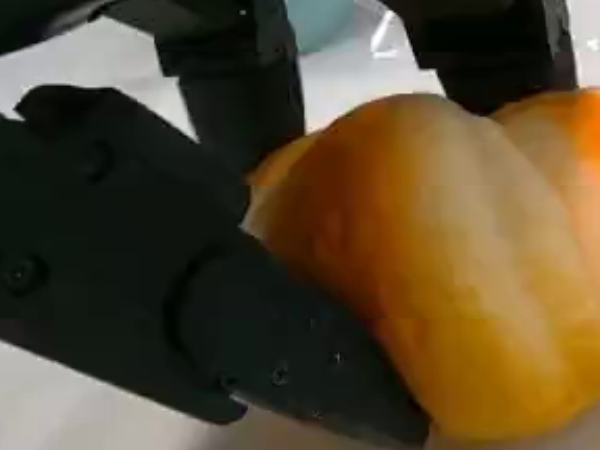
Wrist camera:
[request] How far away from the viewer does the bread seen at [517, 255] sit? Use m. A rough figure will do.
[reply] approx. 0.12 meters
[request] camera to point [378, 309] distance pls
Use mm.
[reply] approx. 116 millimeters
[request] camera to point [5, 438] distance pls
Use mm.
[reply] approx. 191 millimeters
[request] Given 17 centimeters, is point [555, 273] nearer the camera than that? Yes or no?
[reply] yes
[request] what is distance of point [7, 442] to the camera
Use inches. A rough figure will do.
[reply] approx. 7 inches
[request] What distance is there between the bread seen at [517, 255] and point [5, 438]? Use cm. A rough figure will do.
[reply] approx. 13 centimeters
